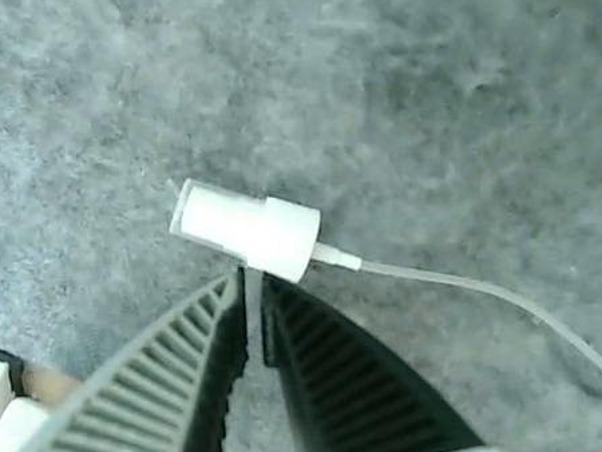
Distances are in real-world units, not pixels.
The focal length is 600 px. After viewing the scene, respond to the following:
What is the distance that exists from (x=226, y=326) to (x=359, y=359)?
0.090ft

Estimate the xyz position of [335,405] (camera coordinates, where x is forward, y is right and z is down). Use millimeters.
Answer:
(94, 5, 28)

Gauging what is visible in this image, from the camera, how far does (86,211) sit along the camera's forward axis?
0.199 meters

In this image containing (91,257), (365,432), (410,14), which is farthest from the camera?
(91,257)

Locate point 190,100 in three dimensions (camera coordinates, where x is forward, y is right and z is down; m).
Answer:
(0.174, -0.032, -0.036)

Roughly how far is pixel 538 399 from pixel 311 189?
11.8 cm

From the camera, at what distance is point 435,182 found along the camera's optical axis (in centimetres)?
17.8

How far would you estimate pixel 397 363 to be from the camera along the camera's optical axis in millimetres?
102

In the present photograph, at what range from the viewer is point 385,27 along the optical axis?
15.5cm

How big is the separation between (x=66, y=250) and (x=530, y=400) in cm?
17.4

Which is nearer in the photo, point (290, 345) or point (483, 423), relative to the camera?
point (290, 345)

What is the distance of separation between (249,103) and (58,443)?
11.0cm

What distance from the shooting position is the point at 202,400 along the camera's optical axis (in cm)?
9.6

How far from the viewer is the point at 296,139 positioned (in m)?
0.176

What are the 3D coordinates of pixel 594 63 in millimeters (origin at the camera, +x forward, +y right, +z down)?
(153, 75, -41)

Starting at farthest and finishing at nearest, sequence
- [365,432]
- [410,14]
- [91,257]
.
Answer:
[91,257] → [410,14] → [365,432]

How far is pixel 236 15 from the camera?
0.521 ft

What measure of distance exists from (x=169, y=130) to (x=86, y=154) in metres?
0.029

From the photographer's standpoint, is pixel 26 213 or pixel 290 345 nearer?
pixel 290 345

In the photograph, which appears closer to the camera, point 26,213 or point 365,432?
point 365,432

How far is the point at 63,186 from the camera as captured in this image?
0.641 feet

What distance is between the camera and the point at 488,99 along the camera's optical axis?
16.2cm

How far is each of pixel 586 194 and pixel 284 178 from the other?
3.48 inches
